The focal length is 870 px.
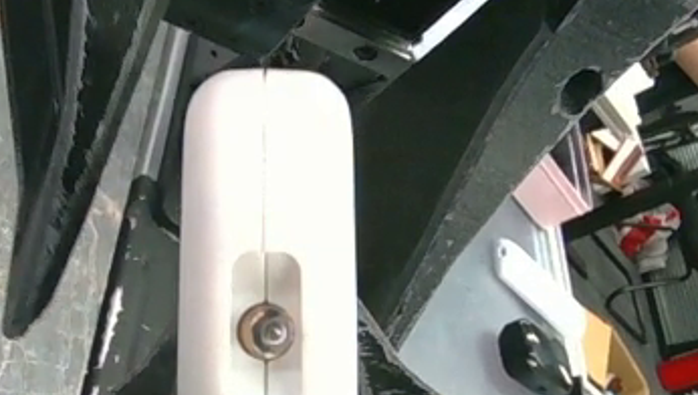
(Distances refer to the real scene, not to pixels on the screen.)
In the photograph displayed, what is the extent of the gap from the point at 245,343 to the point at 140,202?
1.340ft

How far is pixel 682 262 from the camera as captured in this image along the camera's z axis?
12.449 ft

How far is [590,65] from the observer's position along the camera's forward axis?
158mm

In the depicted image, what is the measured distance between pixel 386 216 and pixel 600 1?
5.6cm

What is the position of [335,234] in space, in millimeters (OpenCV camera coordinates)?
(-1, 3, 80)

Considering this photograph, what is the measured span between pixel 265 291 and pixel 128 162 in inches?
16.48

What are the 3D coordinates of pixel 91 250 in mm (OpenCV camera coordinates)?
(-129, 27, 428)

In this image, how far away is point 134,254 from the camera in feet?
1.48

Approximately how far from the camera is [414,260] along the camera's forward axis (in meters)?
0.16

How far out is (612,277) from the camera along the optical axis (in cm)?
369.0

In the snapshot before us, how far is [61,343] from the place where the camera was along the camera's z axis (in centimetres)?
38.9

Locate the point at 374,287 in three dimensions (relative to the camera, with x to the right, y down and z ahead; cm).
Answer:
(0.4, 1.7, 16.7)

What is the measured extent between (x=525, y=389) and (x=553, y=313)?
4.57 inches

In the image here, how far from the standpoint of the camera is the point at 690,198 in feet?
11.39

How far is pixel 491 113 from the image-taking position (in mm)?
158

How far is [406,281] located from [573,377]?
70.3 centimetres

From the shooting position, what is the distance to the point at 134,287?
1.450ft
